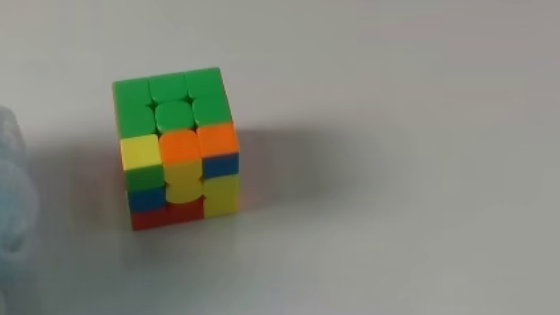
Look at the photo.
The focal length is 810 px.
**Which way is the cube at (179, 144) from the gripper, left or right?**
Left.

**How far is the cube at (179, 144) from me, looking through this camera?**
~377 mm.

